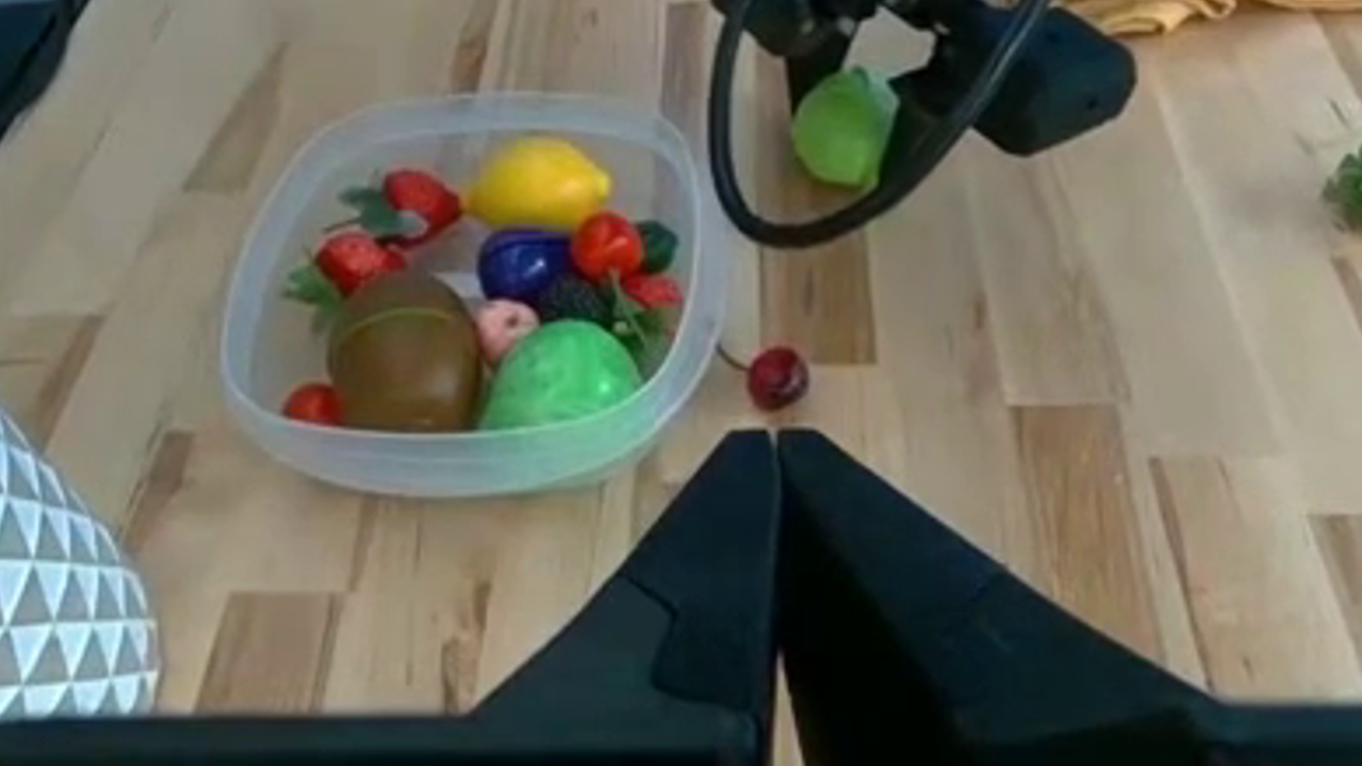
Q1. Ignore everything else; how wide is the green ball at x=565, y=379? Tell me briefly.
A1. 3.1 centimetres or so.

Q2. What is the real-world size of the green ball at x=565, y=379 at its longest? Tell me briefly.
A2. 4.7 centimetres.

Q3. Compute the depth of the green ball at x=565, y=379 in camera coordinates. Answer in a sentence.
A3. I'd estimate 36.8 centimetres.

